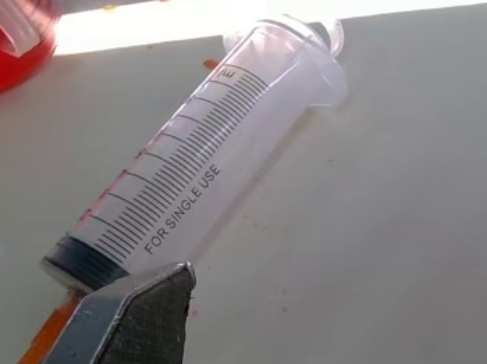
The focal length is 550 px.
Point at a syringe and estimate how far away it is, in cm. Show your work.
Pixel: (163, 203)
Opposite edges: (134, 161), (208, 233)
Apparent span = sqrt((208 - 134)**2 + (233 - 161)**2) = 103 px
True span ~ 3.6 cm
Depth = focal length * true span / apparent span = 550 * 3.6 / 103 = 19.2 cm
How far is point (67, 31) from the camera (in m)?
0.302
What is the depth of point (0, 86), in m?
0.268
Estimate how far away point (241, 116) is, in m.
0.204
